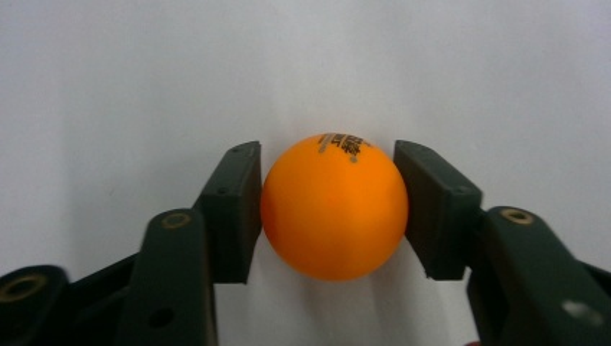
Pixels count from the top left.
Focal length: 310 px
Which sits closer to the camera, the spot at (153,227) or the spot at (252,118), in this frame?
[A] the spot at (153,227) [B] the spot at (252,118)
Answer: A
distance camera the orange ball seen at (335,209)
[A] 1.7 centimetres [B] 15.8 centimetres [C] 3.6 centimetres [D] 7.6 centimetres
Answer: D
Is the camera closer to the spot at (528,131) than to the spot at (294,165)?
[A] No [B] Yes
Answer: A
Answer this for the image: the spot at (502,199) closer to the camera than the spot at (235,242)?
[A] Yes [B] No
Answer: B
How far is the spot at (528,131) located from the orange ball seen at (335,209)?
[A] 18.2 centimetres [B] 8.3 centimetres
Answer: B
